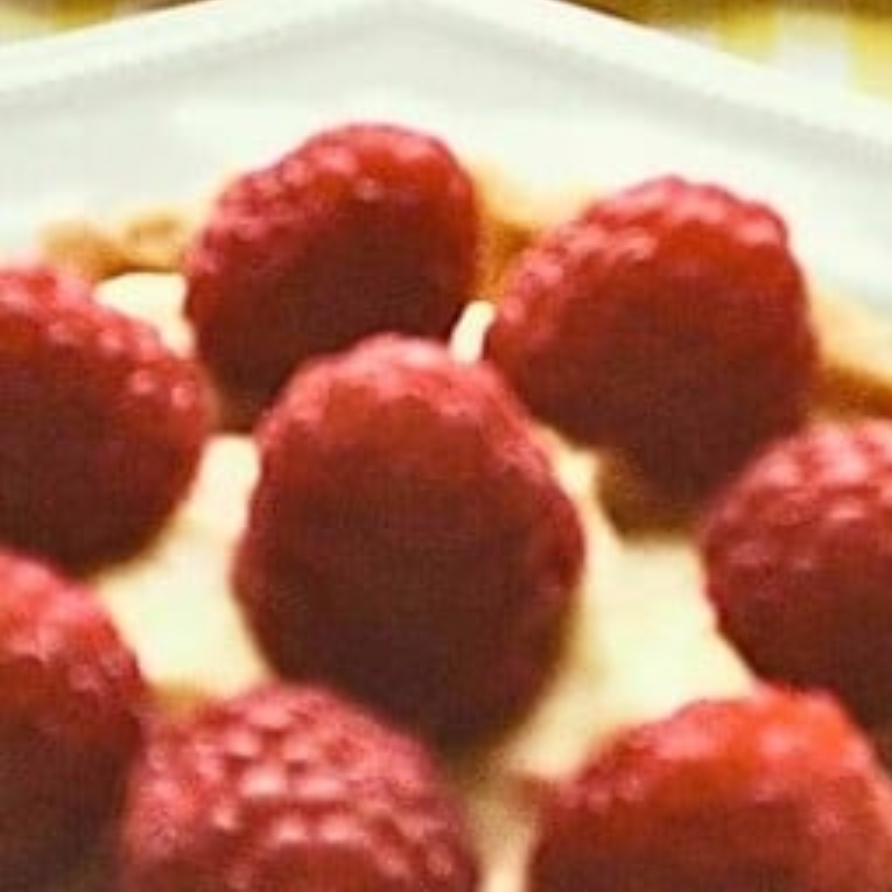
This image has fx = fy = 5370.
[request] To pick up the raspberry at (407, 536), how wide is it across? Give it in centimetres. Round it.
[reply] 2
